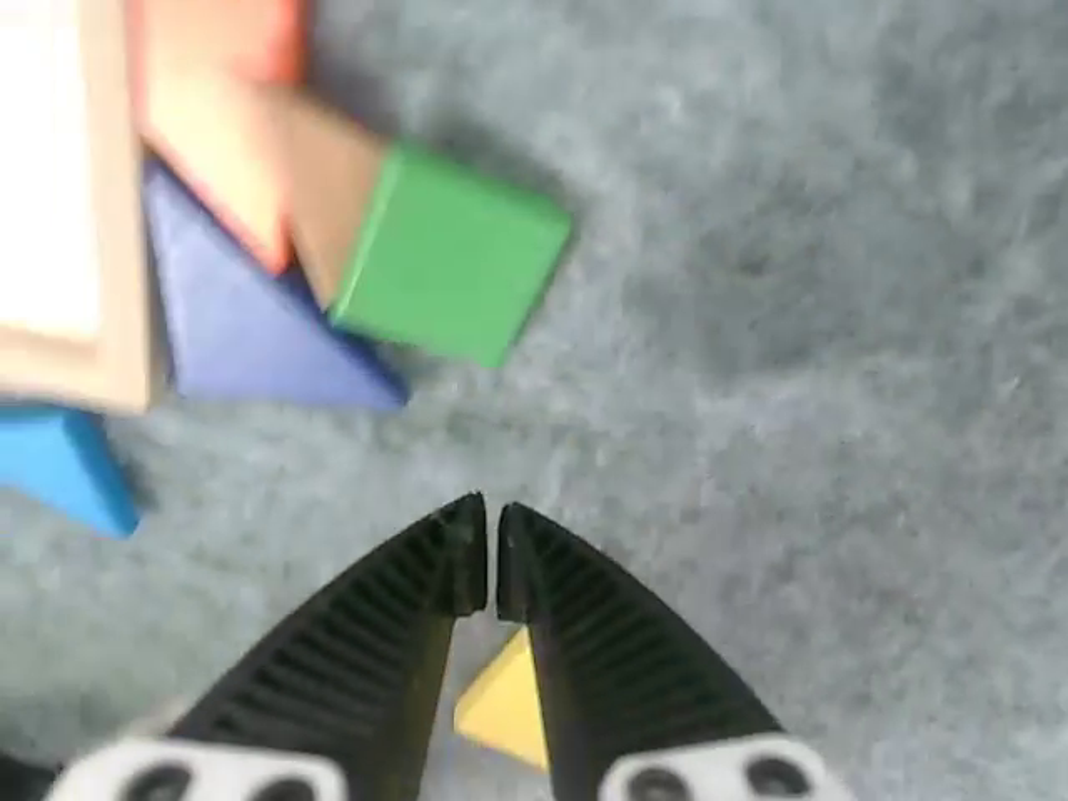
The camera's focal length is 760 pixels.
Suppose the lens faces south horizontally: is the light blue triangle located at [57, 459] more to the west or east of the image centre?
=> east
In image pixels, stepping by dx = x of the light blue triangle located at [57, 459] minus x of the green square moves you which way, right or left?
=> left
